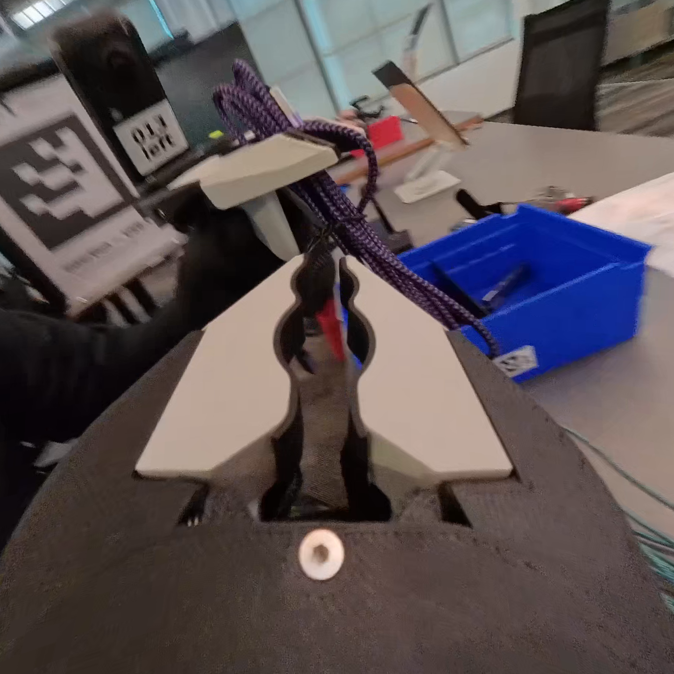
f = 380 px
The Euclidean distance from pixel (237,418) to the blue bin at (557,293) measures 349 millimeters.
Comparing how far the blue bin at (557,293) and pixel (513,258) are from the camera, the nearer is the blue bin at (557,293).
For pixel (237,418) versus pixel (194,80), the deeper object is pixel (194,80).
